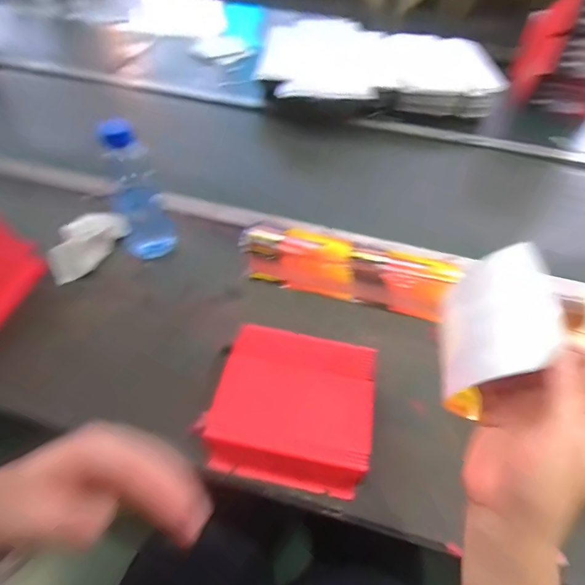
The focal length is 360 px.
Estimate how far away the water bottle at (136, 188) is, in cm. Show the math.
Edges: (110, 118), (157, 258)
True size ~ 23.1 cm
Apparent size = sqrt((157 - 110)**2 + (258 - 118)**2) = 148 px
Distance from the camera = focal length * true size / apparent size = 360 * 23.1 / 148 = 56.2 cm
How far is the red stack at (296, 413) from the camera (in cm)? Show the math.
Edges: (198, 419), (371, 454)
True size ~ 20.6 cm
Apparent size = sqrt((371 - 198)**2 + (454 - 419)**2) = 177 px
Distance from the camera = focal length * true size / apparent size = 360 * 20.6 / 177 = 41.9 cm
